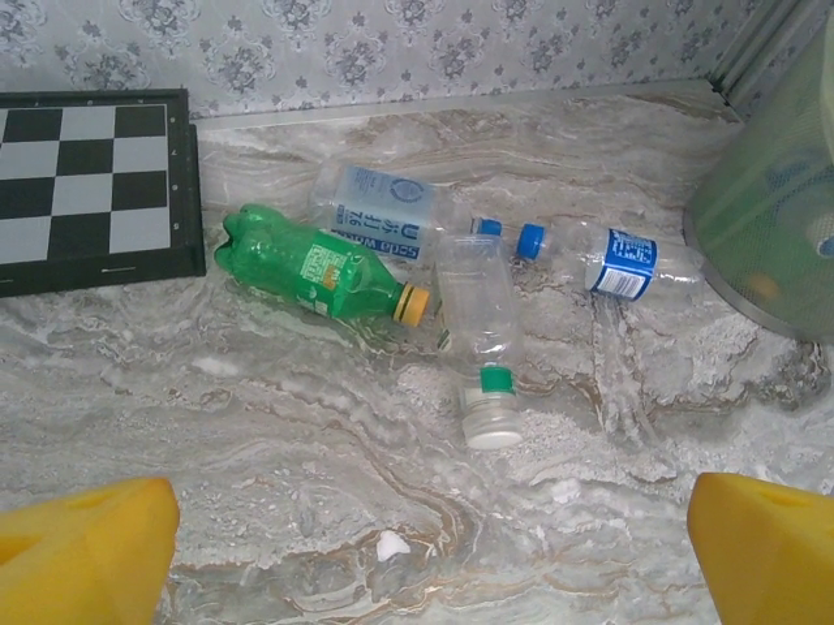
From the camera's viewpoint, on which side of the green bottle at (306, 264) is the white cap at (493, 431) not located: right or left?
Left
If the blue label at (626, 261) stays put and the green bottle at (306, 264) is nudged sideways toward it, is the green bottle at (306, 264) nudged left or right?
Right
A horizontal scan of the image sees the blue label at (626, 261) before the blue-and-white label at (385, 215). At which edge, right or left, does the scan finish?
Left
